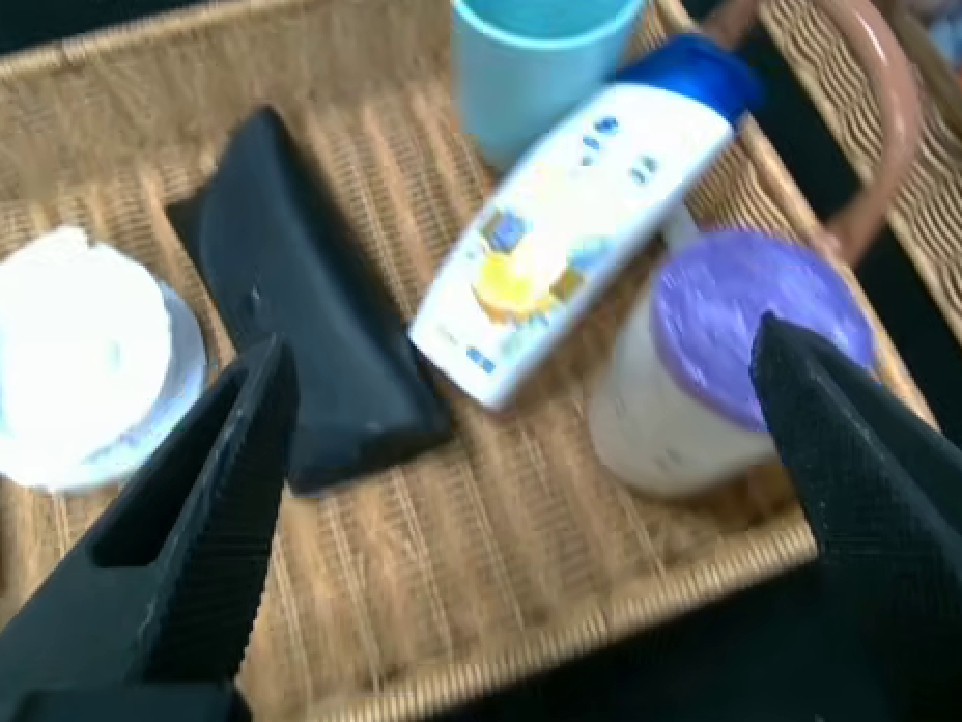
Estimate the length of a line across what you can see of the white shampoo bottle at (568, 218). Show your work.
Actual span ≈ 15.9 cm
Opposite edges: (437, 365), (721, 48)
Span in the image = √((721 − 437)² + (365 − 48)²) = 426 px
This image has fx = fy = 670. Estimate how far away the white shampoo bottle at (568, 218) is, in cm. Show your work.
Distance from the camera = focal length × actual span / span in the image = 670 × 15.9 / 426 = 25.0 cm
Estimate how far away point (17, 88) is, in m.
0.29
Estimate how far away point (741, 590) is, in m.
0.28
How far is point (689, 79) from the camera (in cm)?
24.2
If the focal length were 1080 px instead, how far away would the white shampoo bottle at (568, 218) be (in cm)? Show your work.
Distance from the camera = focal length × actual span / span in the image = 1080 × 15.9 / 426 = 40.3 cm
